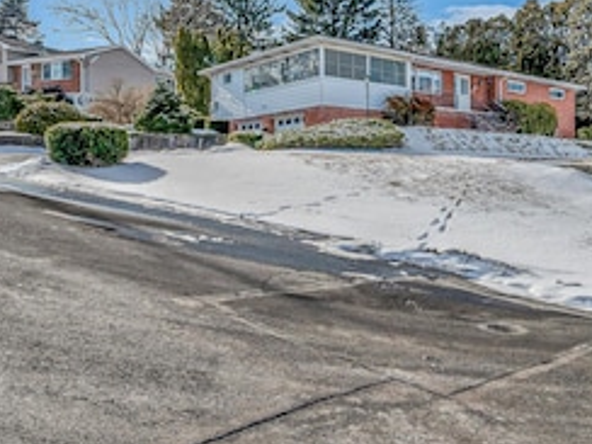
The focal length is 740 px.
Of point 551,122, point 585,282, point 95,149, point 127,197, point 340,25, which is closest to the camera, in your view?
point 585,282

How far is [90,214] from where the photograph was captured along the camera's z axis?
12216 millimetres

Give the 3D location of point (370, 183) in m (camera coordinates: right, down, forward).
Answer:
(1.82, -0.95, 17.54)

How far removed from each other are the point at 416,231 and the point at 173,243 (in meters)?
4.84

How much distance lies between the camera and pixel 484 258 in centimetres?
1135

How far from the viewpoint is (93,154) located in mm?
18408

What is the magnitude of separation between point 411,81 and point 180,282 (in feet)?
90.9

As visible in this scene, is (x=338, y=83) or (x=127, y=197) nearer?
(x=127, y=197)

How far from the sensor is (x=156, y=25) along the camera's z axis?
5884 cm

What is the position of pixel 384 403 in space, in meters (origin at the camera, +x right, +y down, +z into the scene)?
(0.57, 1.13, 4.68)

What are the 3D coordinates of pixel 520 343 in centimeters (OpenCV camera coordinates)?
(203, 108, 654)

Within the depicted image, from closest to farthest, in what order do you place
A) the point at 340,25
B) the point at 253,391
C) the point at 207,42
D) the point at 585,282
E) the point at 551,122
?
the point at 253,391, the point at 585,282, the point at 551,122, the point at 207,42, the point at 340,25

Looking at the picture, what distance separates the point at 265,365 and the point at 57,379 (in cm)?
137

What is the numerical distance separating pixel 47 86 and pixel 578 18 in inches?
1400

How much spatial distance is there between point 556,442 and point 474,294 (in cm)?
490

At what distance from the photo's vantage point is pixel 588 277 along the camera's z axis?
34.4ft

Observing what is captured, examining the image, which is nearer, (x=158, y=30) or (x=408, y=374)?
(x=408, y=374)

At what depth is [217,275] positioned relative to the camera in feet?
28.1

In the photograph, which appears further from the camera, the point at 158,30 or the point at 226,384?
the point at 158,30

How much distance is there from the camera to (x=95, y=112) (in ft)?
111

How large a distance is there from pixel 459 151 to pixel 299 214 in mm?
13959

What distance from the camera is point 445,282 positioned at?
956cm

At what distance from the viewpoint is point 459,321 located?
7302 mm
